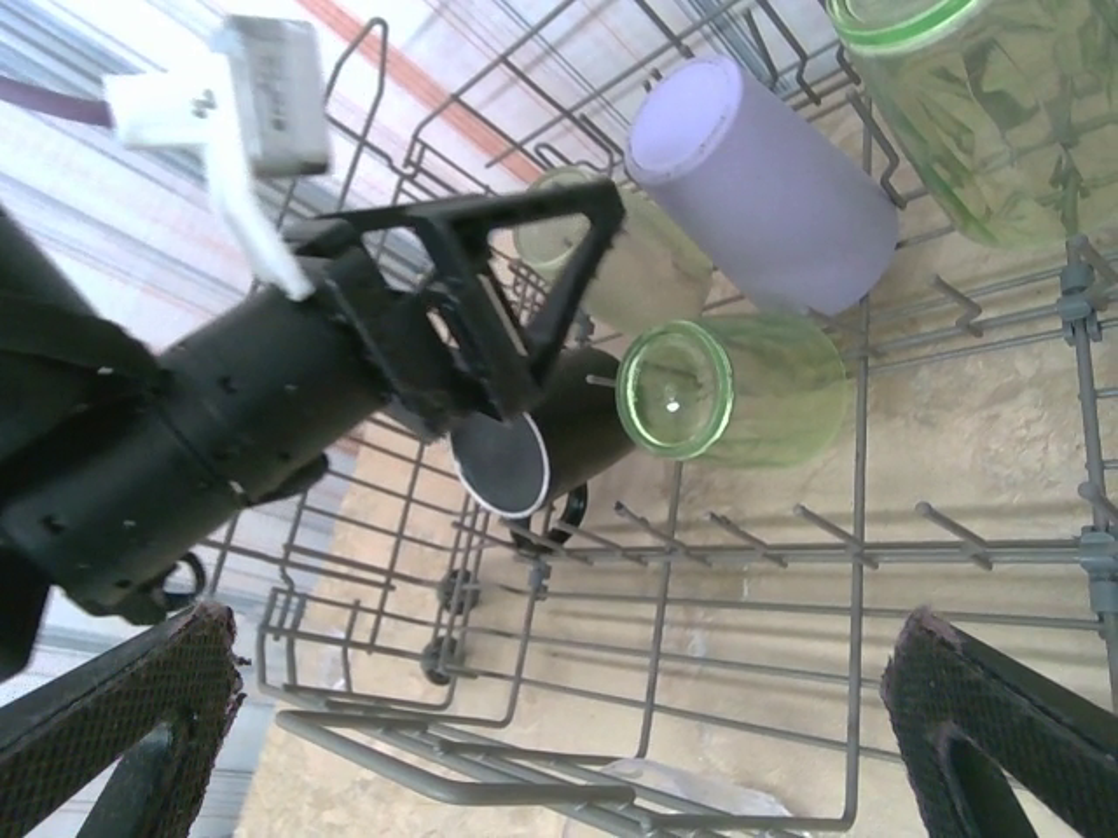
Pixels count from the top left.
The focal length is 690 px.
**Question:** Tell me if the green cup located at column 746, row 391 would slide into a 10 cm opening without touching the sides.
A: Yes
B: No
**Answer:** A

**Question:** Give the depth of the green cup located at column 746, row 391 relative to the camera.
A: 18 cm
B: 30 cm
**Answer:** B

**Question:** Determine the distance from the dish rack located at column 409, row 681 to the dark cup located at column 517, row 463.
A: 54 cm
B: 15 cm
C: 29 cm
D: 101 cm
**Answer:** C

